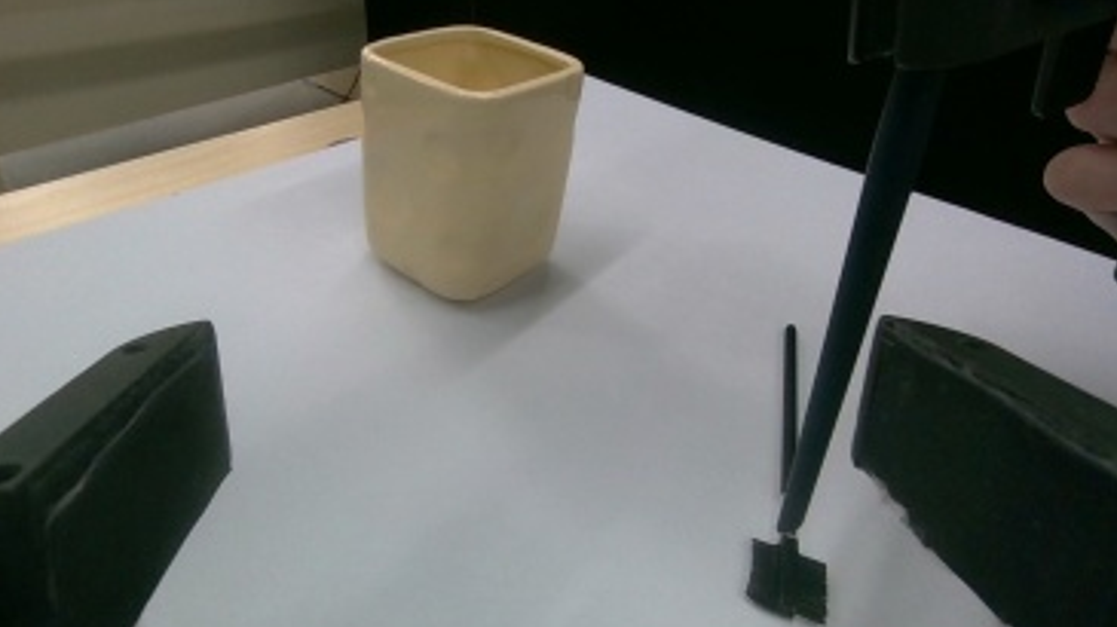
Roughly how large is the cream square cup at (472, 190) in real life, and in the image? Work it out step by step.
Real size ≈ 13.7 cm
Endpoints: (472, 29), (472, 298)
Apparent size = 298 - 29 = 269 px
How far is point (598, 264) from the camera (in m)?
0.37
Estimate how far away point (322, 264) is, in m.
0.35
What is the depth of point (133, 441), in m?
0.07
